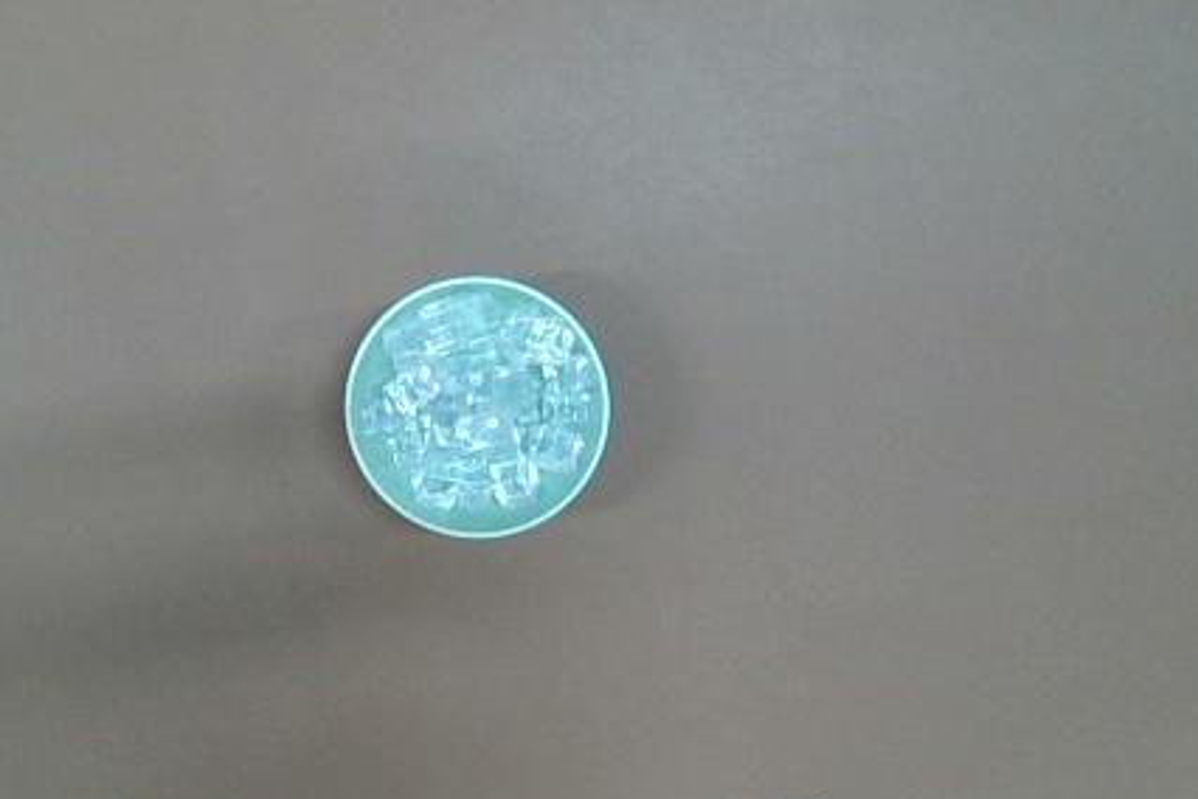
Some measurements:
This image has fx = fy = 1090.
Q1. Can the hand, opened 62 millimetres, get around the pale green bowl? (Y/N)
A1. N.

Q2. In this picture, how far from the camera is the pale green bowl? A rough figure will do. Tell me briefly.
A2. 562 millimetres, roughly.

